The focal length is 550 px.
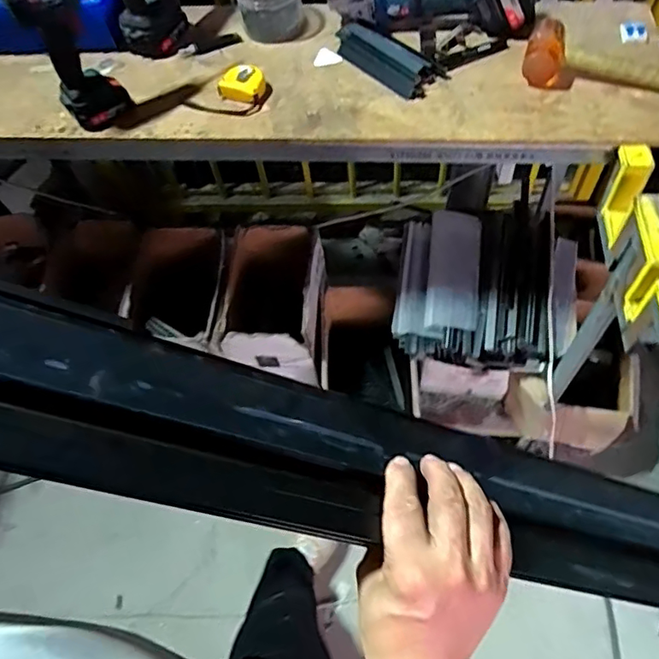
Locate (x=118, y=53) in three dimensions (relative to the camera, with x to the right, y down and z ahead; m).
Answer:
(-0.384, -0.505, 1.049)

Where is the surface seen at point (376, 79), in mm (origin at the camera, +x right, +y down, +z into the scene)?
(82, -425, 948)

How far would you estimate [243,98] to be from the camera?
94.9 centimetres

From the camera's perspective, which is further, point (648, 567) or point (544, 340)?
point (544, 340)

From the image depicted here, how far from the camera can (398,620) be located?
0.328m

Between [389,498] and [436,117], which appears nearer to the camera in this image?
[389,498]

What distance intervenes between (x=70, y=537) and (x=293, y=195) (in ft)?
4.025

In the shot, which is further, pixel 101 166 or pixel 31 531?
pixel 101 166

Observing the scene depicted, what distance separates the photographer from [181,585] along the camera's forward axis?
145.3cm

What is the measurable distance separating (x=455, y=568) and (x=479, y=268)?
0.955 m

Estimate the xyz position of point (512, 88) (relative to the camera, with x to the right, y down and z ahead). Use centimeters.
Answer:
(30.7, -40.2, 91.9)

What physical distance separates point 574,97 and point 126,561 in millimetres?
1512

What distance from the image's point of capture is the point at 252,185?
1.872m

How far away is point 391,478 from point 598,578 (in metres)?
0.187

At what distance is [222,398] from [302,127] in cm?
64.5

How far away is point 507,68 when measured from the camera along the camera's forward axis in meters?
0.939

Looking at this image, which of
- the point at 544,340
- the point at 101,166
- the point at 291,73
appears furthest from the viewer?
the point at 101,166

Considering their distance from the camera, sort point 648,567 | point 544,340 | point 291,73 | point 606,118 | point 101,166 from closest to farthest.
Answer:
1. point 648,567
2. point 606,118
3. point 291,73
4. point 544,340
5. point 101,166

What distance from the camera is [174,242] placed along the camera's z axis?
141.1cm

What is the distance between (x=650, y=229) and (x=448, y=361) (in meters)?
0.558

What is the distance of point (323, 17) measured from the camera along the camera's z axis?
1.055m

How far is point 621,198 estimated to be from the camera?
0.867 meters

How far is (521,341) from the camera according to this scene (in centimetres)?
114.9
